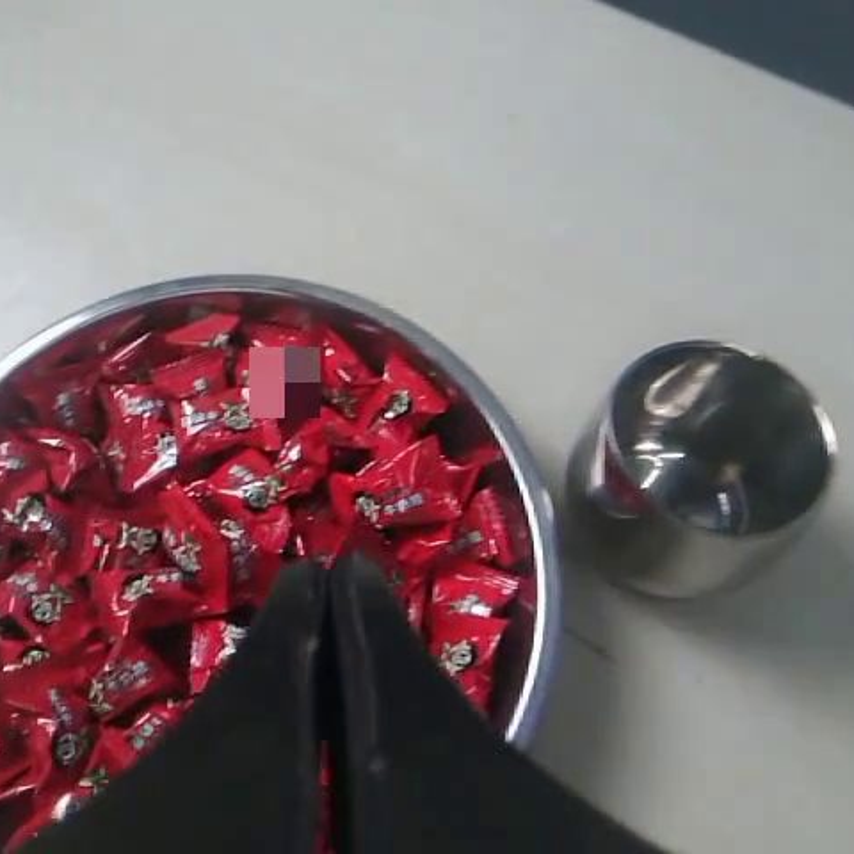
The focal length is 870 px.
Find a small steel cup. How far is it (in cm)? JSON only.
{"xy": [701, 467], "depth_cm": 32.6}
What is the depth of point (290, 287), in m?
0.351
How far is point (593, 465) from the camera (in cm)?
28.7
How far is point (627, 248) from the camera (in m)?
0.395
